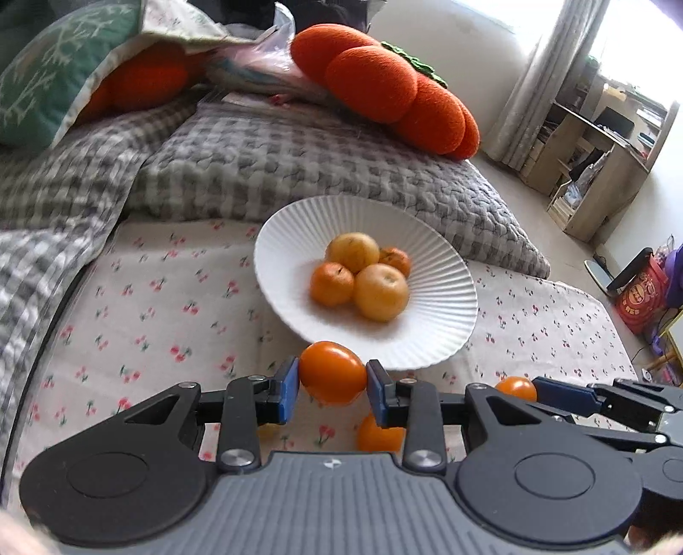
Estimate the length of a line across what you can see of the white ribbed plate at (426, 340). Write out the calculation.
Physical size ≈ 20.9 cm
Edge pixels: (255, 239), (476, 319)
Size in the image = sqrt((476 - 255)^2 + (319 - 239)^2) = 235 px
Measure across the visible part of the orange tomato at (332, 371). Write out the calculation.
Physical size ≈ 3.0 cm
Edge pixels: (332, 342), (332, 405)
Size in the image = 405 - 342 = 63 px
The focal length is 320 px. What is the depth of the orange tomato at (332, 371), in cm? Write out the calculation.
Distance from the camera = focal length * physical size / size in the image = 320 * 3.0 / 63 = 15.2 cm
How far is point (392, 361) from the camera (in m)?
0.222
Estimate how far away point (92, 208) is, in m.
0.252
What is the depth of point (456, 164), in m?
0.480
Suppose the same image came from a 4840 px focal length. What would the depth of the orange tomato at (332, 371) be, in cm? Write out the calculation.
Distance from the camera = focal length * physical size / size in the image = 4840 * 3.0 / 63 = 230.5 cm
